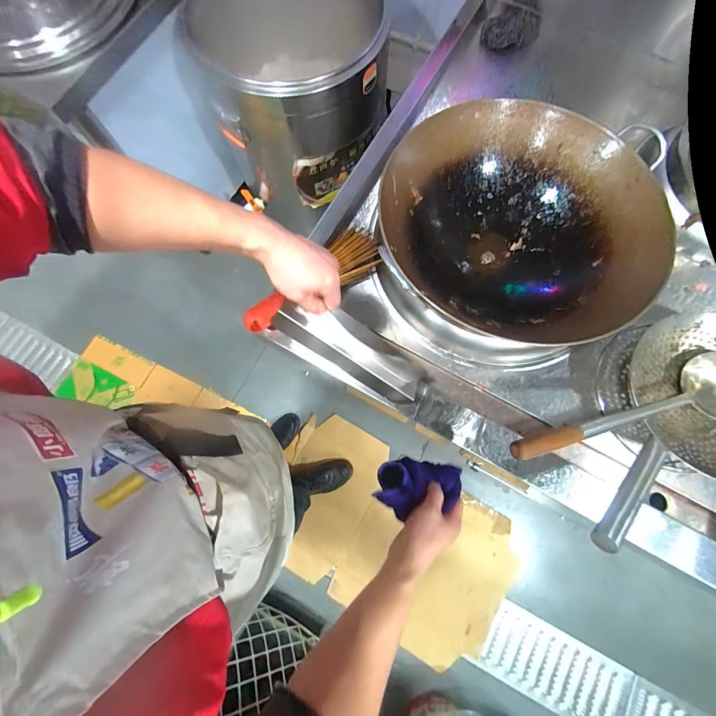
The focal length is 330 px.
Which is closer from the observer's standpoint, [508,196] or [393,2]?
[508,196]

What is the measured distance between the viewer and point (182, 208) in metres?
0.327

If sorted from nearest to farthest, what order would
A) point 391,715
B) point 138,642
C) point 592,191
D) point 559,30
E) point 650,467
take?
point 138,642 → point 650,467 → point 592,191 → point 559,30 → point 391,715

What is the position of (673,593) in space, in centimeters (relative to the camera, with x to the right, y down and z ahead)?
(113.2, 84.3, 118.6)

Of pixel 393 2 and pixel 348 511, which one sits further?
pixel 348 511

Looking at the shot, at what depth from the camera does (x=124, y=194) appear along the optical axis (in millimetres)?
299

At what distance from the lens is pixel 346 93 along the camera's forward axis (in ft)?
2.772

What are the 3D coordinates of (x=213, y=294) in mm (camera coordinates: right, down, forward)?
(-624, -276, 1433)

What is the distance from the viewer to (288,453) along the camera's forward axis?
1373 mm

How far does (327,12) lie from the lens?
3.100ft

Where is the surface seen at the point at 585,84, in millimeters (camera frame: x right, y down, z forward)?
(700, -842, 1020)

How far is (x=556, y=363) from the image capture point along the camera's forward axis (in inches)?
26.49

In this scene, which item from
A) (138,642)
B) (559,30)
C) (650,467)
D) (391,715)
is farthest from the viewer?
(391,715)

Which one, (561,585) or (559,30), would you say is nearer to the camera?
(559,30)

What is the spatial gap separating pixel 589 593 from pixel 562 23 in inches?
74.22

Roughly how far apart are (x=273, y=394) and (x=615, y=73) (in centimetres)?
155.3

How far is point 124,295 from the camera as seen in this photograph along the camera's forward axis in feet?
4.763

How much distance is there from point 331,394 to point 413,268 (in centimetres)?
86.1

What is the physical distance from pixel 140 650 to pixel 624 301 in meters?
0.714

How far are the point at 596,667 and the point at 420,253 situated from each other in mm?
1683

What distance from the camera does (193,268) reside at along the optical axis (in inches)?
55.49

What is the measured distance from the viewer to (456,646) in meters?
1.226

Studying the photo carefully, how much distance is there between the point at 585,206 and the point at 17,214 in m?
0.851
